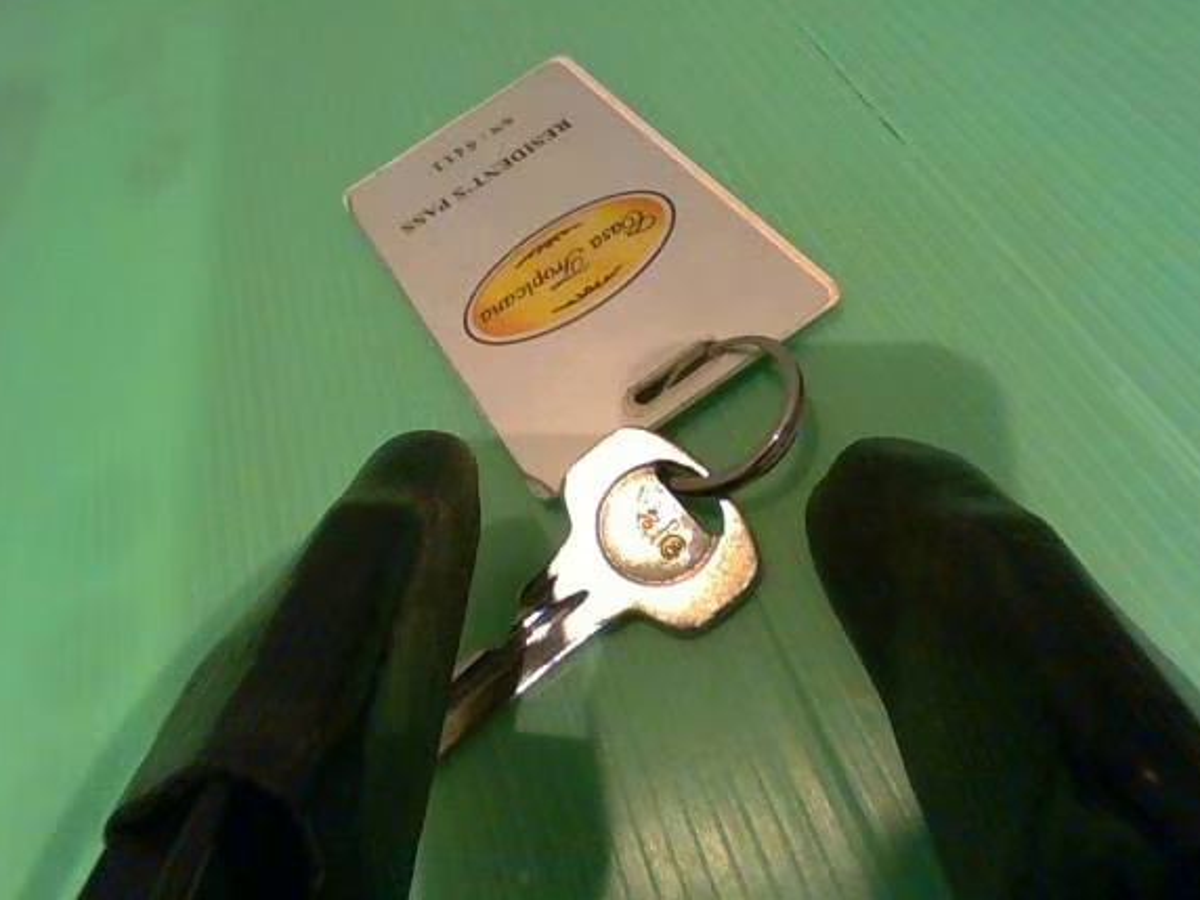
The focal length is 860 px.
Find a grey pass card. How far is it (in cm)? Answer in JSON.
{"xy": [571, 263], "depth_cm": 14.3}
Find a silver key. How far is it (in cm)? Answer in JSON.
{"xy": [636, 544], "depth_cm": 11.0}
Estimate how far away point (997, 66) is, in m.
0.14
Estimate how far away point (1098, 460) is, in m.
0.11
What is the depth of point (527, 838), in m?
0.10
